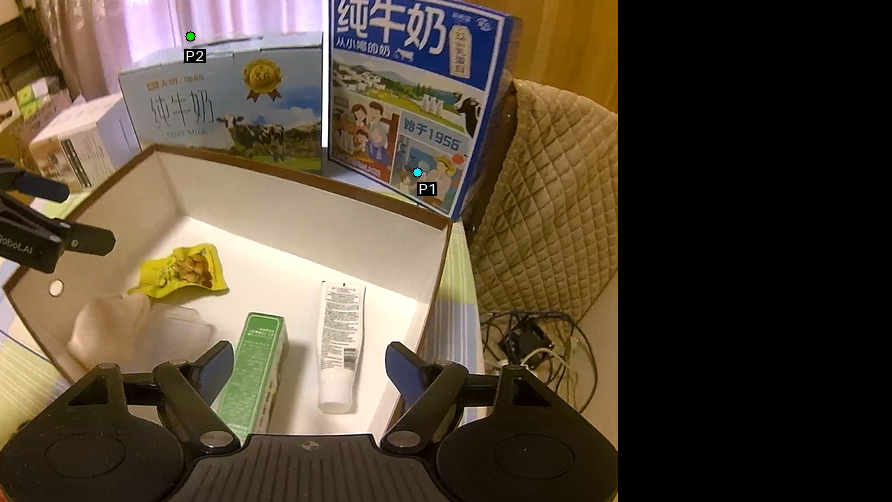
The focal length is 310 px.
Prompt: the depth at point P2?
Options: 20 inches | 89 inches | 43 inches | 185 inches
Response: 43 inches

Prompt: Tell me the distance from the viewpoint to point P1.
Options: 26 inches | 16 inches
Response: 16 inches

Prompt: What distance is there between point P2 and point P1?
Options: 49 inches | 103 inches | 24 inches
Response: 49 inches

